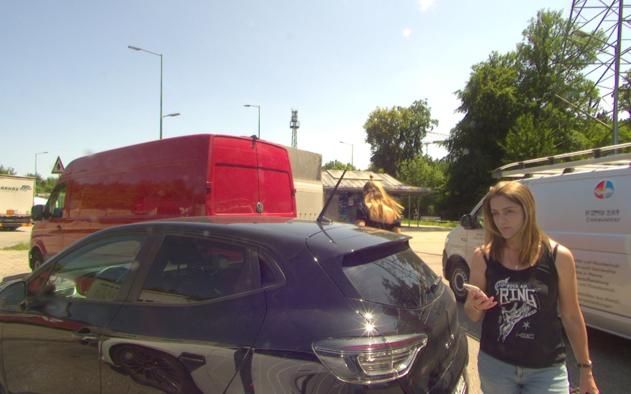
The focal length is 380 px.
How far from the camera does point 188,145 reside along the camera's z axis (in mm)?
5259

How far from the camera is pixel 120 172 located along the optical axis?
20.4ft

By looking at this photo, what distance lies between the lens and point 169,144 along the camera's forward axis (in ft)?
18.2

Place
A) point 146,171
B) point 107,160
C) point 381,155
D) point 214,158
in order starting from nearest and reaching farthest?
point 214,158 → point 146,171 → point 107,160 → point 381,155

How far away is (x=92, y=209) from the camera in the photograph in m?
6.73

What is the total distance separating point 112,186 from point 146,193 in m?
1.10

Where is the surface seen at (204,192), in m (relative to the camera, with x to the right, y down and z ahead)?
(-1.43, -0.05, 4.95)

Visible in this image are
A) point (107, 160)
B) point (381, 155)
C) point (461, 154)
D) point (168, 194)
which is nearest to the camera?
point (168, 194)

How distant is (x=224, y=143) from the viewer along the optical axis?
5.18 m

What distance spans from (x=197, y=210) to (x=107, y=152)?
2.86 meters

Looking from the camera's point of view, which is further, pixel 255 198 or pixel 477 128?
pixel 477 128

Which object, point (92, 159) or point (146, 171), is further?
point (92, 159)

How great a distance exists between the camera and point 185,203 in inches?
202

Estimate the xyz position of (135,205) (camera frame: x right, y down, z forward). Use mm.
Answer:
(-2732, 123, 5842)

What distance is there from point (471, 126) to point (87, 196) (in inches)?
1959

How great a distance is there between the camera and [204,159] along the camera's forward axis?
5.03 meters

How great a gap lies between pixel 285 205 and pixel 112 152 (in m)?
3.15

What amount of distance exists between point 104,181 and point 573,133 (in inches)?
2250

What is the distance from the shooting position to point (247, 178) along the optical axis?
544cm

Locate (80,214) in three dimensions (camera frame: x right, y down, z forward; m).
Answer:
(-4.25, 0.31, 6.98)

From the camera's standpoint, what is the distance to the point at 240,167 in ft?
17.6

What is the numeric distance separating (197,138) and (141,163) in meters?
1.36

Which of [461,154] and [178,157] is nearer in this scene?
[178,157]
